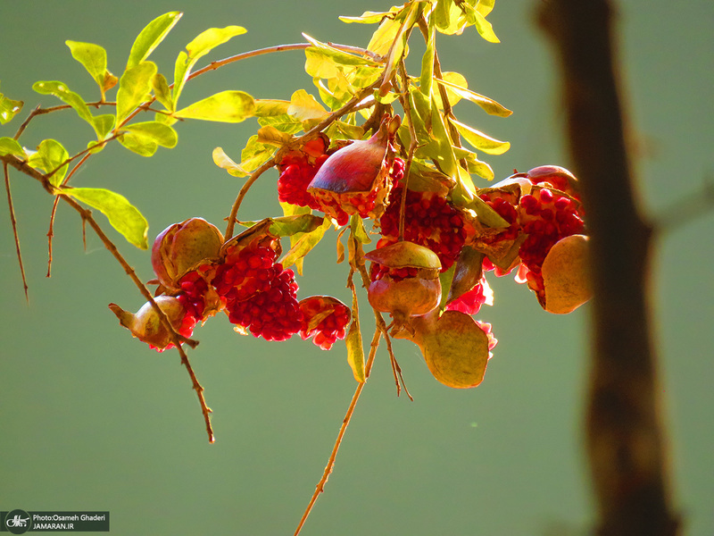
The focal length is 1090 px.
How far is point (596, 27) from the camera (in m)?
0.30
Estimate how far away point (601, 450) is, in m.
0.29
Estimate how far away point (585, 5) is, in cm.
30.1
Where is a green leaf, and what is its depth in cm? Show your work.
Location: (355, 343)
Opposite edges: (352, 287), (360, 382)
Apparent size = sqrt((360 - 352)^2 + (382 - 287)^2) = 95 px
Physical size: about 5.4 cm
Distance = focal length * physical size / apparent size = 1090 * 5.4 / 95 = 62.0 cm
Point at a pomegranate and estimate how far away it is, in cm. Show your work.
Location: (357, 176)
Opposite edges: (327, 214), (400, 120)
Apparent size = sqrt((400 - 327)^2 + (214 - 120)^2) = 119 px
Physical size: about 5.7 cm
Distance = focal length * physical size / apparent size = 1090 * 5.7 / 119 = 52.2 cm
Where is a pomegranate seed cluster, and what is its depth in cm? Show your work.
Location: (425, 223)
Opposite edges: (387, 206), (464, 242)
Apparent size = sqrt((464 - 387)^2 + (242 - 206)^2) = 85 px
Physical size: about 4.4 cm
Distance = focal length * physical size / apparent size = 1090 * 4.4 / 85 = 56.4 cm
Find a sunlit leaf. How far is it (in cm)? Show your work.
Location: (115, 213)
Opposite edges: (63, 188), (148, 245)
Apparent size = sqrt((148 - 63)^2 + (245 - 188)^2) = 102 px
Physical size: about 4.7 cm
Distance = focal length * physical size / apparent size = 1090 * 4.7 / 102 = 50.2 cm
